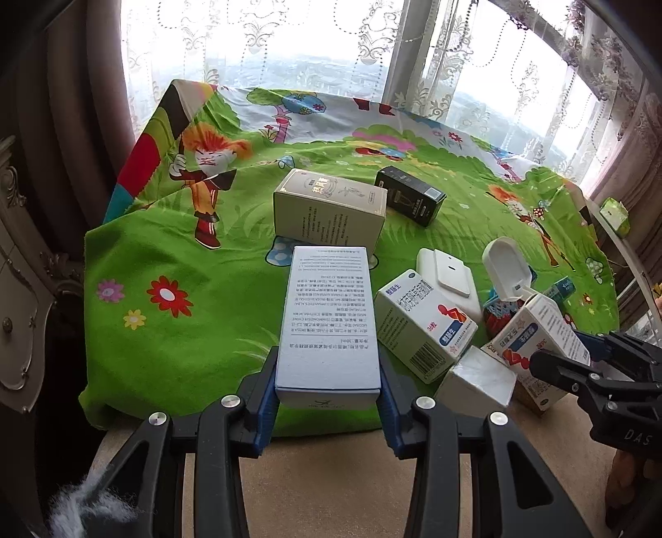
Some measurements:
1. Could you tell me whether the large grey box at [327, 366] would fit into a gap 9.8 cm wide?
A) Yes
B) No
A) Yes
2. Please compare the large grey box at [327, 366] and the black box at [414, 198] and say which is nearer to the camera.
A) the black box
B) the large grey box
B) the large grey box
